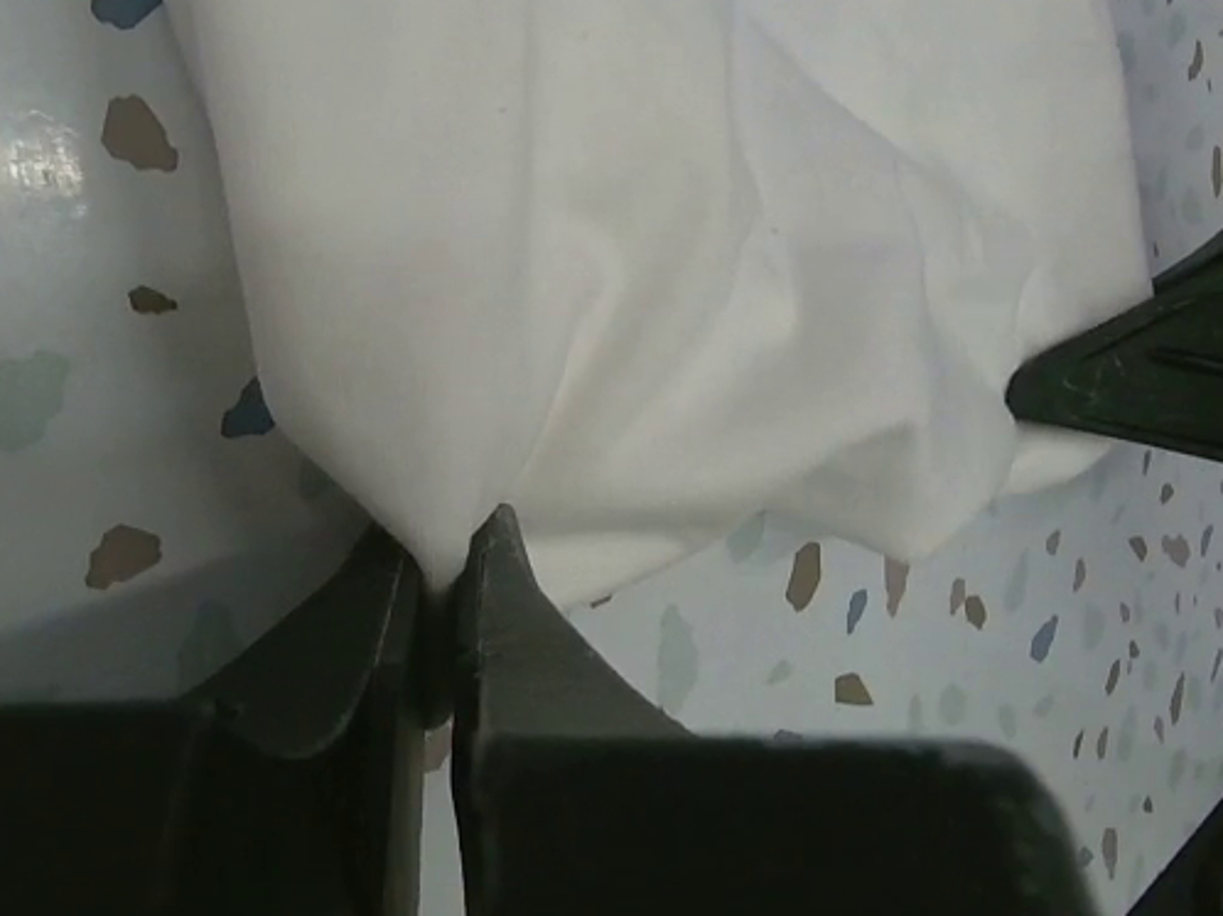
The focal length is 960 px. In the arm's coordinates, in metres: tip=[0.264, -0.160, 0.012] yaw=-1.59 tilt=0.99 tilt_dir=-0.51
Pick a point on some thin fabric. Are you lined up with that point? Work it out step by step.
Thin fabric: at (671, 111)
Where the gripper would land, going straight down: (424, 515)
Gap right in the image ≈ 0.039 m
Gap up in the image ≈ 0.068 m
Image right, in the arm's axes = (cos(yaw), sin(yaw)) = (cos(-1.59), sin(-1.59)) = (-0.019, -1.000)
Image up, in the arm's axes = (-sin(yaw), cos(yaw)) = (1.000, -0.019)
Move = gap right * image right + gap up * image up = 0.039 * (-0.019, -1.000) + 0.068 * (1.000, -0.019) = (0.067, -0.040) m
Goal = tip + move = (0.264, -0.160) + (0.067, -0.040) = (0.331, -0.200) m
Length of the move = sqrt(0.067^2 + (-0.040)^2) = 0.078 m
Lined up (within 0.02 m)? 0.078 >= 0.02, so no
